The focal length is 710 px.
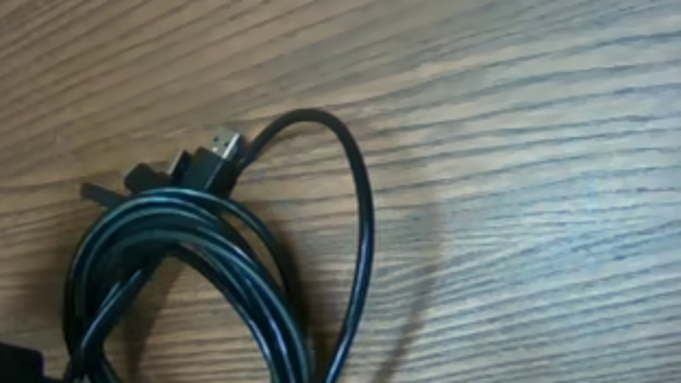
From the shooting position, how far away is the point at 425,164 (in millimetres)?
266

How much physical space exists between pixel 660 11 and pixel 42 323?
0.29m

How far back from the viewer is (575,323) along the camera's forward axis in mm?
236

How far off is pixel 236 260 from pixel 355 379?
0.212 ft

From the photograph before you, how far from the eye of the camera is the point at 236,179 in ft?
0.97

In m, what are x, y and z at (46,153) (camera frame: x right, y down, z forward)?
(-0.141, -0.018, 0.345)

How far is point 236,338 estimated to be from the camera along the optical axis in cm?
29.0

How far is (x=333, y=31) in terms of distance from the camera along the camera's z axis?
11.39 inches

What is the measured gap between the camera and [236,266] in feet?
0.84

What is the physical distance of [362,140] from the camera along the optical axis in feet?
0.91

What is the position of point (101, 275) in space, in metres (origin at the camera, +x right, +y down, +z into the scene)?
(-0.096, 0.034, 0.287)

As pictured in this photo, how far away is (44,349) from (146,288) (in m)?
0.06

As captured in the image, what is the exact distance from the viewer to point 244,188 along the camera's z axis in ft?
0.97

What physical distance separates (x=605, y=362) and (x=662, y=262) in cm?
3.8

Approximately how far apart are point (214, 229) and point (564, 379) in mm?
136

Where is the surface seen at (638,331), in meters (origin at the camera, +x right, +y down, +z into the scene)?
(0.099, 0.046, 0.228)

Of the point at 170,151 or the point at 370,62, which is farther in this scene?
the point at 170,151

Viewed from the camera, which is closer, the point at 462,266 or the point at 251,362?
the point at 462,266

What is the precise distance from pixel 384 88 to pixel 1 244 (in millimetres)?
209

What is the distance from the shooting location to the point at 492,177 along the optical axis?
0.26m

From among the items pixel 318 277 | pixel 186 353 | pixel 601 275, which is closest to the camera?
pixel 601 275

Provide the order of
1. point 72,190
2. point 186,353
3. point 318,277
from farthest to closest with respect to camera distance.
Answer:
point 72,190 → point 186,353 → point 318,277

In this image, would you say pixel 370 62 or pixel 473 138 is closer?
pixel 473 138
